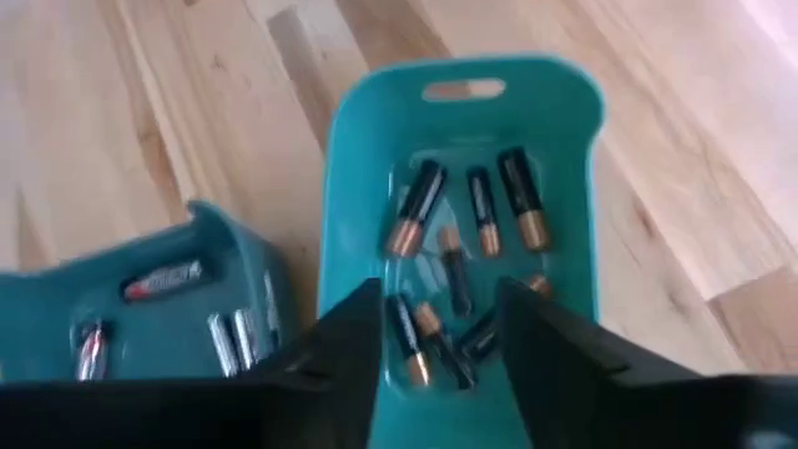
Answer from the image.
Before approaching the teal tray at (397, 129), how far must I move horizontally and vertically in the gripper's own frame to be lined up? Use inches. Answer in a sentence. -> The sideways and vertical offset from the gripper's axis to the teal tray at (397, 129) is 0.6 inches to the left and 1.3 inches up.
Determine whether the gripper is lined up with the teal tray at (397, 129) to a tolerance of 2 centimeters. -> no
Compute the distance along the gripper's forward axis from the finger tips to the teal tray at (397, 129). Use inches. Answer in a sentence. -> The forward offset of the teal tray at (397, 129) from the gripper's fingertips along the tool axis is 3.8 inches.
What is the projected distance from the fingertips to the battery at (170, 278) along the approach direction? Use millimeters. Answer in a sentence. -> Along the gripper's pointing direction, the battery at (170, 278) lies ahead of the fingertips by 94 millimeters.
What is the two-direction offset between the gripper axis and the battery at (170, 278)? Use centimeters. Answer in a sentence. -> The in-plane displacement from the gripper axis to the battery at (170, 278) amounts to 13.6 centimeters to the left and 4.5 centimeters down.
